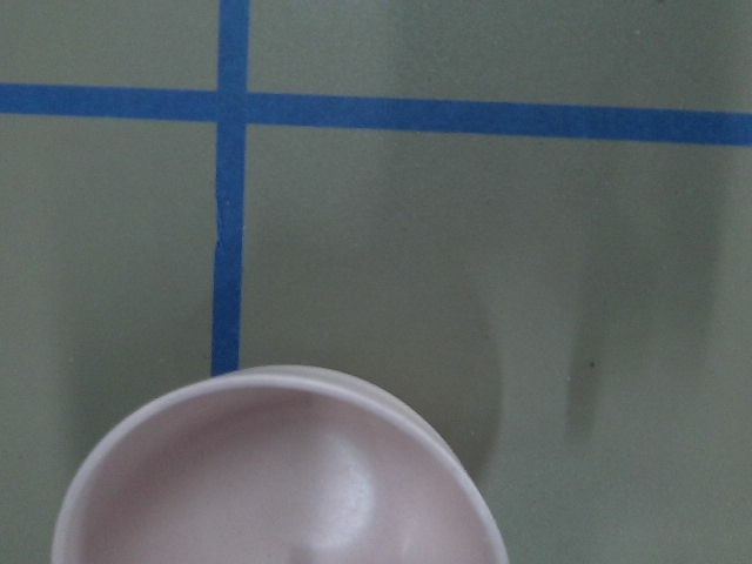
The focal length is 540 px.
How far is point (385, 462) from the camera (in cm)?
18.4
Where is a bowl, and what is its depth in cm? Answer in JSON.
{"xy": [276, 471], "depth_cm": 19.5}
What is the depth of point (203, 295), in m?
0.193
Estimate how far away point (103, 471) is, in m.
0.145
